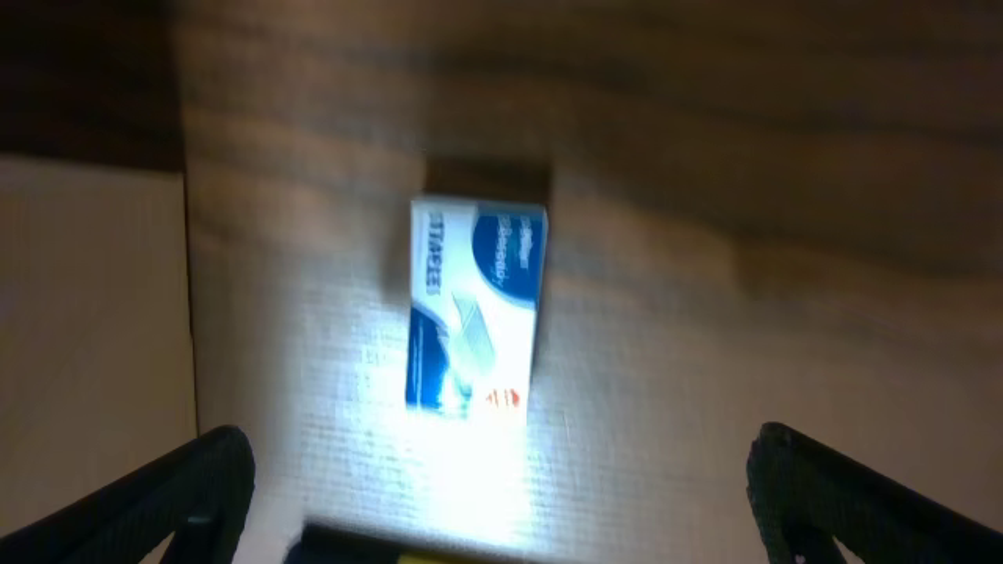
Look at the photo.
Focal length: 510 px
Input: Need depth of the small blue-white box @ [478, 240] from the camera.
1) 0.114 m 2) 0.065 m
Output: 1
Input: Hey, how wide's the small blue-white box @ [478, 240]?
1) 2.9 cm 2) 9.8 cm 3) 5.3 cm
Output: 1
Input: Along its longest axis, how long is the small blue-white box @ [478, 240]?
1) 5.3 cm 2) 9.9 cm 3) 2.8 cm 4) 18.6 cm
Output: 1
